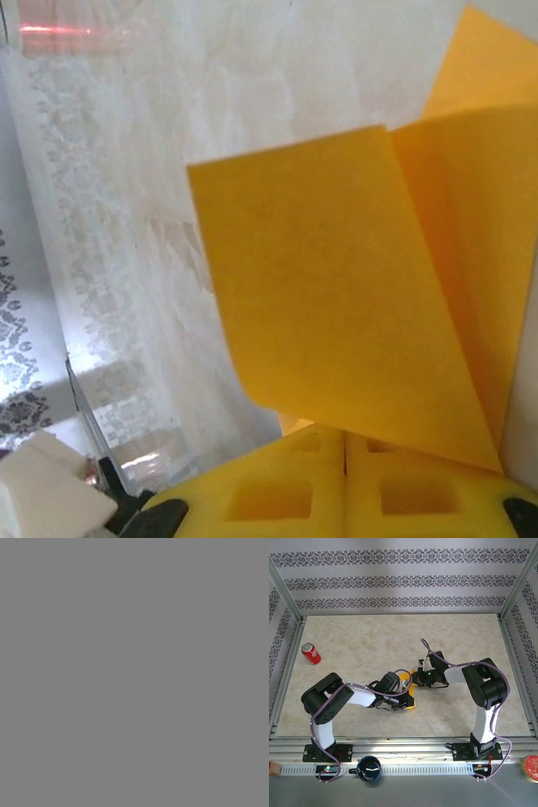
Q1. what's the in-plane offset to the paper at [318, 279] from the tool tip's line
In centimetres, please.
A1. Left 0.4cm; up 4.1cm

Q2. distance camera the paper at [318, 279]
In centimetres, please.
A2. Roughly 6.6cm

